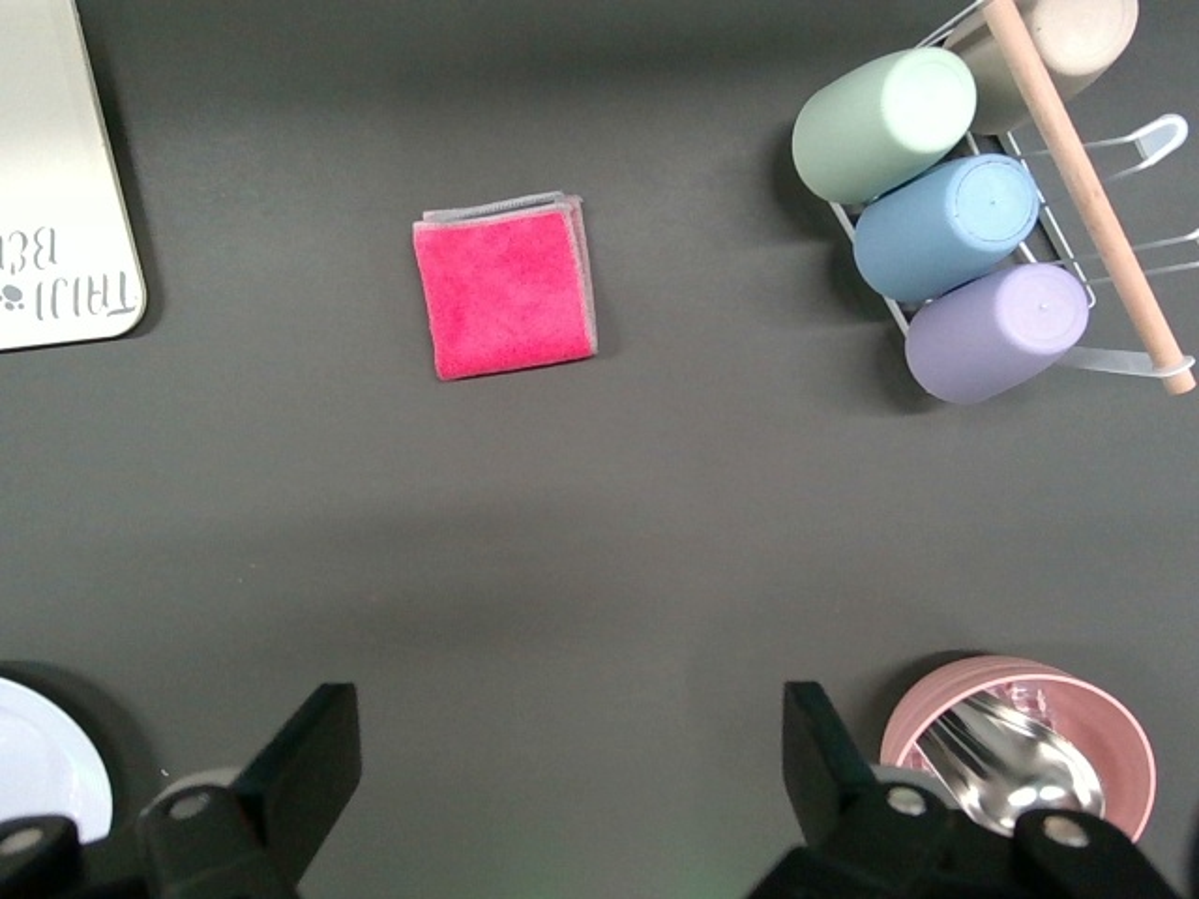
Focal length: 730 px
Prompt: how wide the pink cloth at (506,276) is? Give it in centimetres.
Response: ~12.2 centimetres

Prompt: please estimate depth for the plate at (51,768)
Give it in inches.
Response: ~24.0 inches

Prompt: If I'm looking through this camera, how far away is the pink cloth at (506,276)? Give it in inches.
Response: ~21.0 inches

